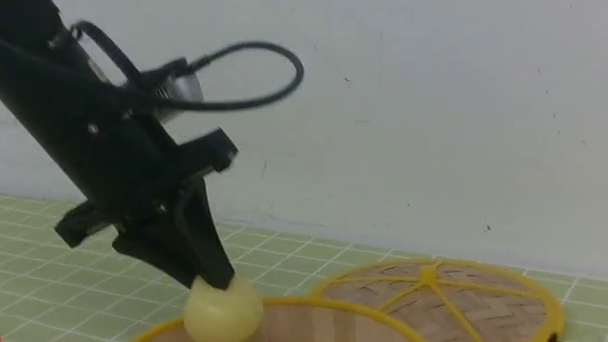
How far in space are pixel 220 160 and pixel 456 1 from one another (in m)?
0.375

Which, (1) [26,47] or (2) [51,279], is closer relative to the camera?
(1) [26,47]

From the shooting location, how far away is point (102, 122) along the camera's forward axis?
1.585 feet

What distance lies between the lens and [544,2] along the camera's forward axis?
0.742m

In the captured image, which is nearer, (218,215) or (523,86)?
(523,86)

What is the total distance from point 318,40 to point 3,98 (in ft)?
1.418

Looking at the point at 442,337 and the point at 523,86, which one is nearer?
the point at 442,337

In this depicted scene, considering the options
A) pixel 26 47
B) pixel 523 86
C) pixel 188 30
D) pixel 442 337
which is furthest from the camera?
pixel 188 30

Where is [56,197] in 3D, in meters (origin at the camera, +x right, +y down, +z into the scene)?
(-0.328, 0.035, 1.105)

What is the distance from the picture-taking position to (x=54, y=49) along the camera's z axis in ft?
1.541

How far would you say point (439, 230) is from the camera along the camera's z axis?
0.849m

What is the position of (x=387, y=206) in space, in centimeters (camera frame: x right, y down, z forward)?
(8.7, 3.7, 87.0)

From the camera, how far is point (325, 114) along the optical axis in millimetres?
877

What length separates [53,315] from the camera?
29.81 inches

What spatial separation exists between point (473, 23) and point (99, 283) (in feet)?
1.433

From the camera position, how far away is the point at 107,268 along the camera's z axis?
0.862 metres

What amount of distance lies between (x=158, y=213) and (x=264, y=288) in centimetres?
29.8

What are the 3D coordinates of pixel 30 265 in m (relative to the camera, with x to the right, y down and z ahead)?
(-0.290, 0.100, 0.880)

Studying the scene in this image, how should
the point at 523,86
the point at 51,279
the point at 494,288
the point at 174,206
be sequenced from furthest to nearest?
the point at 51,279 > the point at 523,86 > the point at 494,288 > the point at 174,206

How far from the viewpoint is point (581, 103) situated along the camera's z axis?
2.460 ft

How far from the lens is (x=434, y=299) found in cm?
67.5

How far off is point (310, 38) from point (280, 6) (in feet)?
0.151

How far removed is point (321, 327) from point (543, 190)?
289mm
